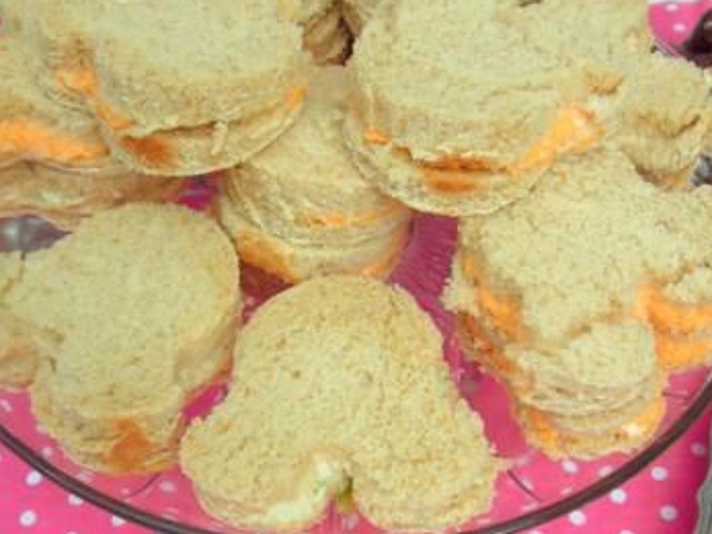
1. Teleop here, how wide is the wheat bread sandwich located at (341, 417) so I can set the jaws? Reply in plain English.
Edge to edge, the wheat bread sandwich located at (341, 417) spans 9 cm.
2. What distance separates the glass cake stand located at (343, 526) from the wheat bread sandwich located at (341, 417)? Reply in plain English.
The wheat bread sandwich located at (341, 417) lies at a distance from the glass cake stand located at (343, 526) of about 4 cm.
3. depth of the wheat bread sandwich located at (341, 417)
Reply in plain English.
The camera is separated from the wheat bread sandwich located at (341, 417) by 55 cm.
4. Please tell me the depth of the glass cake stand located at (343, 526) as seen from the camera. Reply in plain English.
Relative to the camera, the glass cake stand located at (343, 526) sits at a depth of 56 cm.
